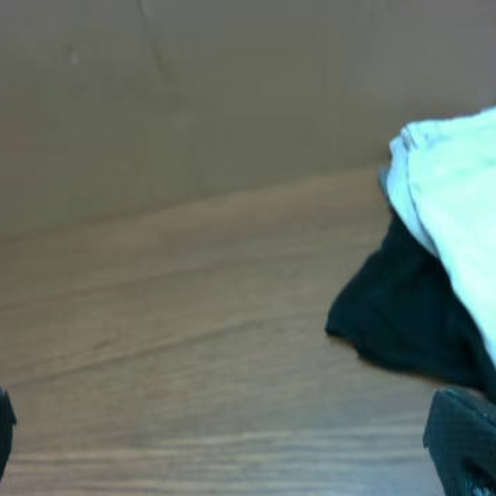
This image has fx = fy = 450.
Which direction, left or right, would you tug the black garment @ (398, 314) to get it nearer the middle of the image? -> left
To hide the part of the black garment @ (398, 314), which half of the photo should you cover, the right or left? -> right
